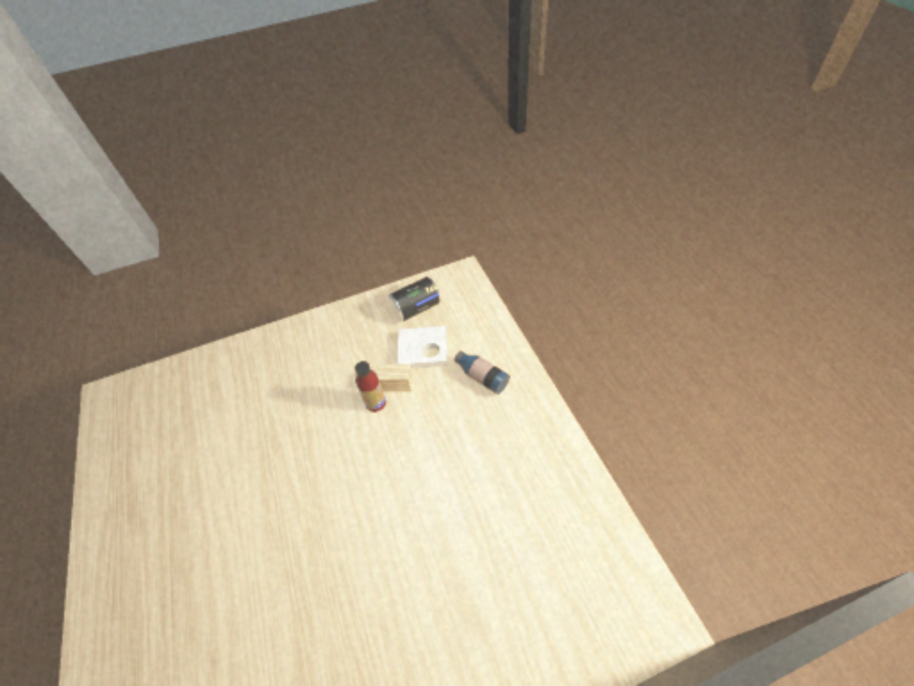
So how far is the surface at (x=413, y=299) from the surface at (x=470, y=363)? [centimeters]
21.9 cm
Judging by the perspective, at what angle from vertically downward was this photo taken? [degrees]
37 deg
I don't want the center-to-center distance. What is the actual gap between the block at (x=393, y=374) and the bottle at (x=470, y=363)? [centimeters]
9.5 cm
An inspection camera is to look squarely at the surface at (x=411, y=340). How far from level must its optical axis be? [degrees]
90 deg
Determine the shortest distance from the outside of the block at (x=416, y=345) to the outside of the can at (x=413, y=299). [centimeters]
2.3 cm
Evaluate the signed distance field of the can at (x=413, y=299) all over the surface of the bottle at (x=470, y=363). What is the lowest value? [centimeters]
15.4 cm
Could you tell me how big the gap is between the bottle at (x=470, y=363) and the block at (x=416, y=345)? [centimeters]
1.7 cm
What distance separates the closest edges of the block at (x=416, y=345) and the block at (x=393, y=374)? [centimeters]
1.9 cm
